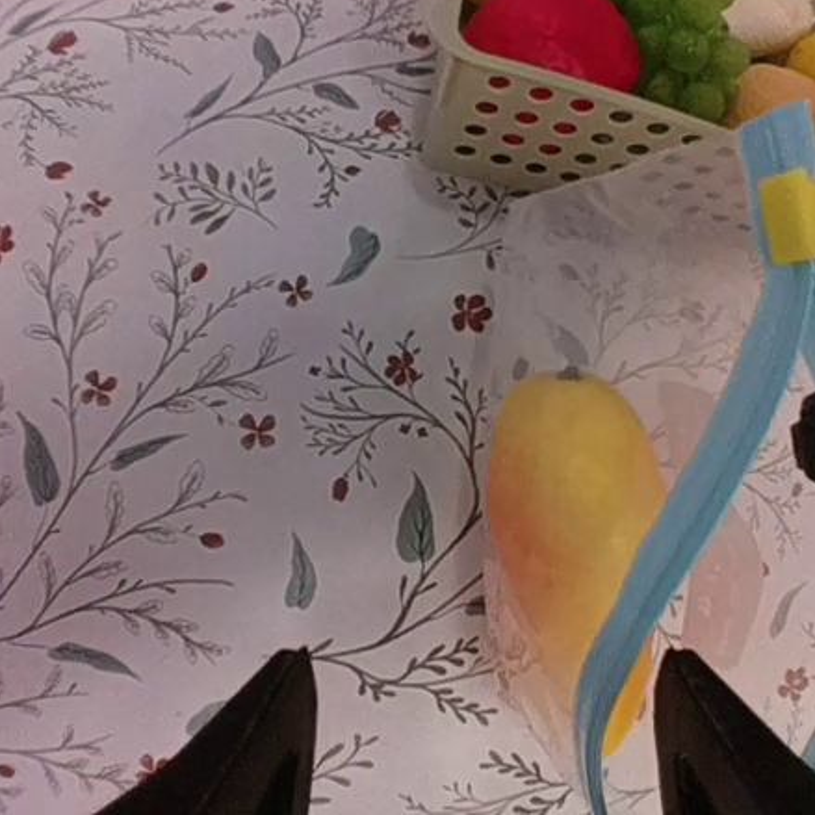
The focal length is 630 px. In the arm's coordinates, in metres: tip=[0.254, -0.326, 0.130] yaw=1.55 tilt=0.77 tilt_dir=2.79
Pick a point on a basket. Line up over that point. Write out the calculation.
Basket: at (639, 129)
Going straight down, the gripper lands at: (380, 600)
Gap right in the picture ≈ 0.075 m
Gap up in the picture ≈ 0.160 m
Picture right, in the arm's axes = (cos(yaw), sin(yaw)) = (cos(1.55), sin(1.55)) = (0.021, 1.000)
Picture up, in the arm's axes = (-sin(yaw), cos(yaw)) = (-1.000, 0.021)
Move = gap right × picture right + gap up × picture up = 0.075 × (0.021, 1.000) + 0.160 × (-1.000, 0.021) = (-0.158, 0.078) m
Target = tip + move = (0.254, -0.326) + (-0.158, 0.078) = (0.096, -0.248) m
Length of the move = √((-0.158)² + 0.078²) = 0.176 m
Already lined up (within 0.02 m)? 0.176 ≥ 0.02, so no
